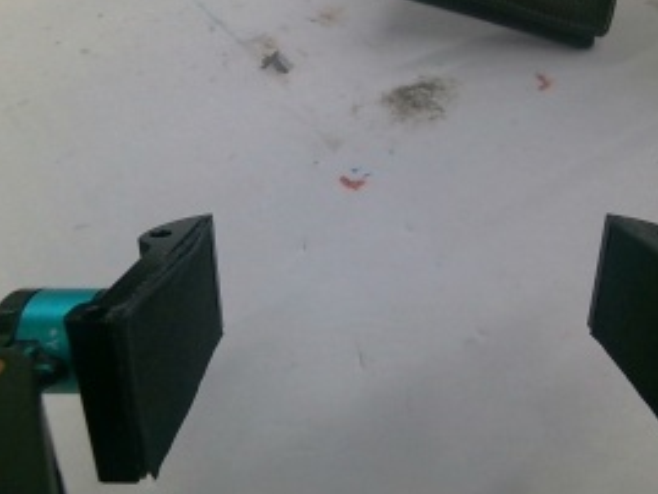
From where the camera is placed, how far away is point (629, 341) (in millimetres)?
91

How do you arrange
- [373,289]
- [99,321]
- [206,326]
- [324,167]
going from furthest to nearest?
1. [324,167]
2. [373,289]
3. [206,326]
4. [99,321]

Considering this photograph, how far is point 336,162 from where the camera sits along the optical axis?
0.634ft

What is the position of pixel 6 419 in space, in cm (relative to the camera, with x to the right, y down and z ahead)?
(-3.4, 1.8, 5.8)

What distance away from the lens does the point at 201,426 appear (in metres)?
0.137

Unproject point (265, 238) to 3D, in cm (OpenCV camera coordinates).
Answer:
(-2.0, -0.3, 17.3)

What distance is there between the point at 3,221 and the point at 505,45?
0.213m

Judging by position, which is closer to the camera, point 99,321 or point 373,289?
point 99,321

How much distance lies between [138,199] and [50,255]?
0.033m

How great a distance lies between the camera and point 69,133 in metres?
0.210

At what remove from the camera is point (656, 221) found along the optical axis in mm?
170

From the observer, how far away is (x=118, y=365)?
69 millimetres

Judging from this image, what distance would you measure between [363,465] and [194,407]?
0.151 feet

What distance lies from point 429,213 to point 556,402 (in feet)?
0.232

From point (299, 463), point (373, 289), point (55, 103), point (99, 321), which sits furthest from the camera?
point (55, 103)

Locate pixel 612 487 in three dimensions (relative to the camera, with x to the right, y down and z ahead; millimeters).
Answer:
(68, 57, 122)

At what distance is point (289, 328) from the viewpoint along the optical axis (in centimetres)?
15.2

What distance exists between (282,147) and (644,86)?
0.152 metres

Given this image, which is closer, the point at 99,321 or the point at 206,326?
the point at 99,321

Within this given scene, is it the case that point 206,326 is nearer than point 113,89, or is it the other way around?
point 206,326

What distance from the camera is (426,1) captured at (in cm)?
25.7

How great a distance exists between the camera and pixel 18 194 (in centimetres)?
19.0

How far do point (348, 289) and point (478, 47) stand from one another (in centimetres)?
14.1
